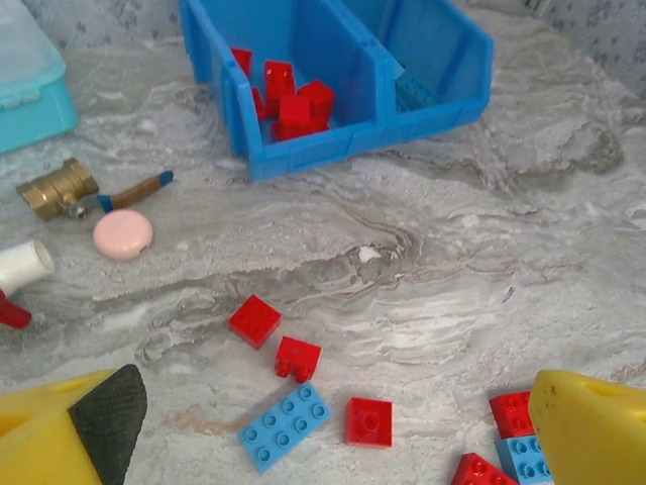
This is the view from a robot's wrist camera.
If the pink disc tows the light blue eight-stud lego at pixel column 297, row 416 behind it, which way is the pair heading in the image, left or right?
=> Left.
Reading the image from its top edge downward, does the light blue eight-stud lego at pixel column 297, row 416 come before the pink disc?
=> No.
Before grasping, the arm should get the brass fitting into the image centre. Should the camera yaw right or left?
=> Left.
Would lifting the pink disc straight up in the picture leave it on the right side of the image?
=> No.
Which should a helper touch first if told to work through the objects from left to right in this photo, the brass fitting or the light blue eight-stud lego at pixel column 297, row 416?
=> The brass fitting.
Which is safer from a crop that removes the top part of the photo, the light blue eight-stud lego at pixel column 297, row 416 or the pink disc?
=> The light blue eight-stud lego.
